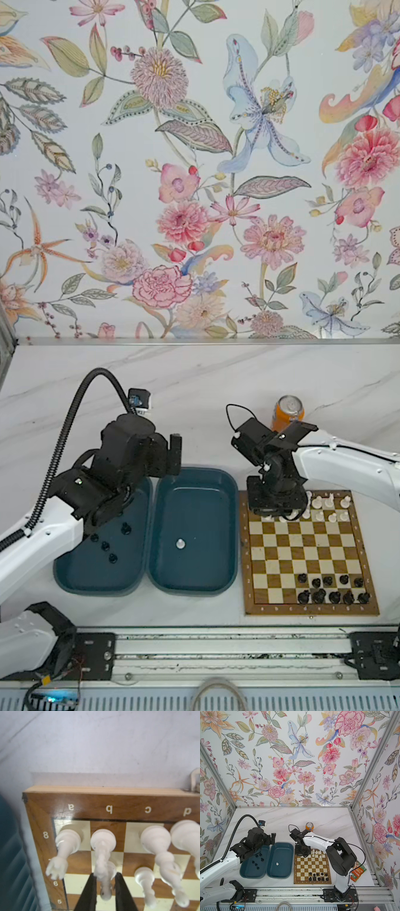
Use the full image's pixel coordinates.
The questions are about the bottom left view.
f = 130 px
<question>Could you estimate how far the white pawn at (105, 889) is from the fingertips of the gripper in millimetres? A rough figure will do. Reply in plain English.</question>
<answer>Distance from the fingertips to the white pawn at (105, 889): 10mm.</answer>
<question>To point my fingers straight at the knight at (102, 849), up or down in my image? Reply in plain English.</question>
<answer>As shown by the wrist cam, the gripper reaches the knight at (102, 849) in aim by moving up.</answer>
